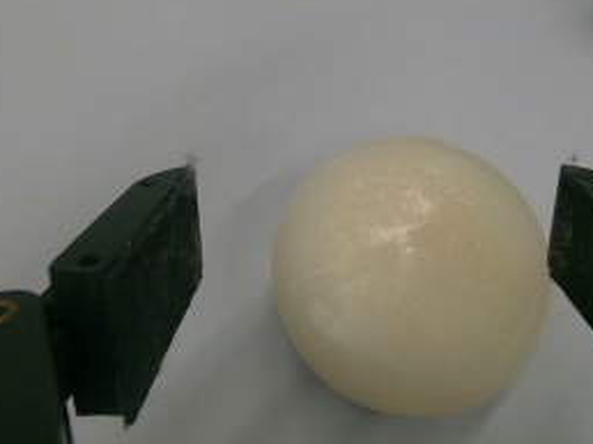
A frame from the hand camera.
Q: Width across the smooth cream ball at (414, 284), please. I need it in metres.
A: The smooth cream ball at (414, 284): about 0.062m.
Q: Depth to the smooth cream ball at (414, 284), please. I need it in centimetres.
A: I'd estimate 10.9cm.
